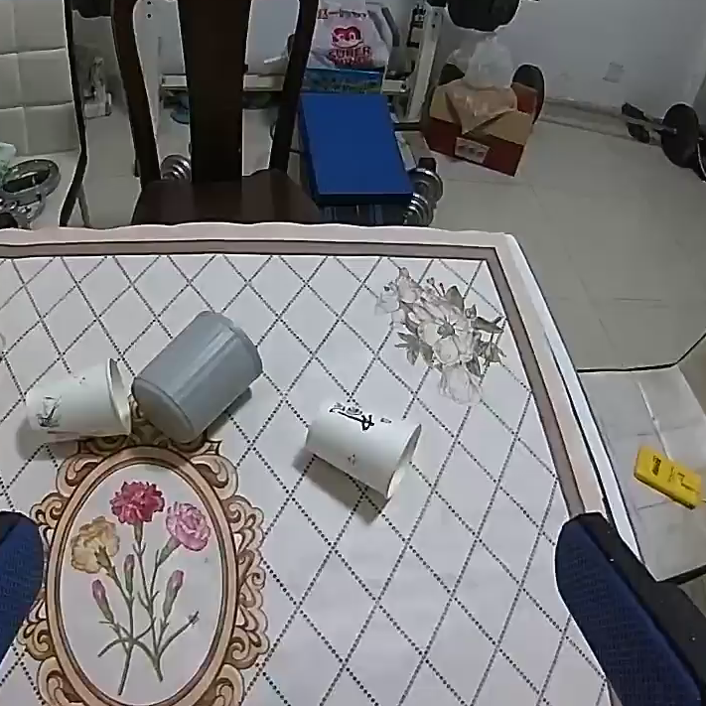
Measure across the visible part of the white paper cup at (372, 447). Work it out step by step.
Actual span ≈ 9.2 cm
Edges: (315, 419), (406, 464)
Apparent span = √((406 - 315)² + (464 - 419)²) = 102 px
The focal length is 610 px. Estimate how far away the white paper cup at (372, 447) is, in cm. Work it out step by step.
Depth = focal length × actual span / apparent span = 610 × 9.2 / 102 = 55.0 cm
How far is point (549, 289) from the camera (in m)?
1.81
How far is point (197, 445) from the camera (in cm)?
57.4
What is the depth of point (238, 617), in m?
0.47
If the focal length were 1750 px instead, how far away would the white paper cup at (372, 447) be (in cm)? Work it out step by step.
Depth = focal length × actual span / apparent span = 1750 × 9.2 / 102 = 157.8 cm
